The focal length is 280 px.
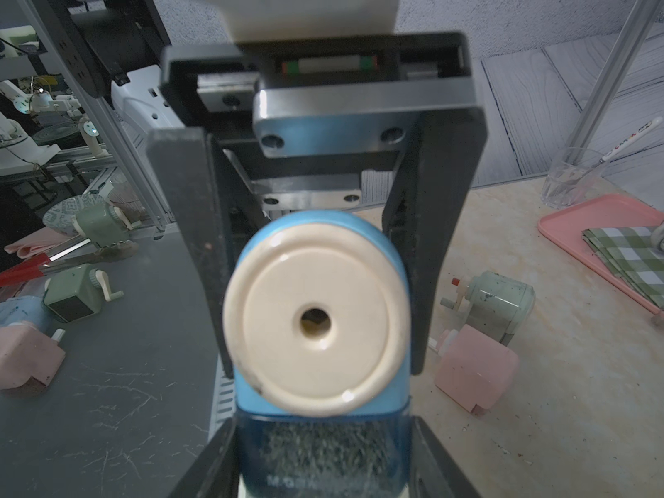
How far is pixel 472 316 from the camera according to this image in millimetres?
366

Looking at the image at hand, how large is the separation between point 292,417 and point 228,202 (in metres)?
0.064

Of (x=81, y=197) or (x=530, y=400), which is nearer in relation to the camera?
(x=530, y=400)

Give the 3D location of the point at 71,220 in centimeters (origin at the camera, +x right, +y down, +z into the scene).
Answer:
(-52.0, -5.3, 54.7)

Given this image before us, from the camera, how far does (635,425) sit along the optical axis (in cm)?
30.3

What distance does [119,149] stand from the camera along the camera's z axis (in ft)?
1.709

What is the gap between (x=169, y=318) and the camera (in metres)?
0.448

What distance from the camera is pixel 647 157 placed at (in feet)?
1.854

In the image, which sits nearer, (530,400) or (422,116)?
(422,116)

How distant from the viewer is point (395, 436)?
0.255 feet

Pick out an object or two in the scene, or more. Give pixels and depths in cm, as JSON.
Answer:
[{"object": "translucent tray", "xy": [323, 449], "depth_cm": 7.7}]

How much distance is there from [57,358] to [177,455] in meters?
0.256

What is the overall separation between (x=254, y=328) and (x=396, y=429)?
4.8cm

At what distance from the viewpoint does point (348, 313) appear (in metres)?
0.072

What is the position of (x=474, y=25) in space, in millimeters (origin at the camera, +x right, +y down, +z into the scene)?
(257, -376, 532)

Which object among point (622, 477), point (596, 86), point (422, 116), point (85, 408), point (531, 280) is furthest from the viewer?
point (596, 86)

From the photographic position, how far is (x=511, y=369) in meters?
0.282

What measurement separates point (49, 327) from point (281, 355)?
23.57 inches
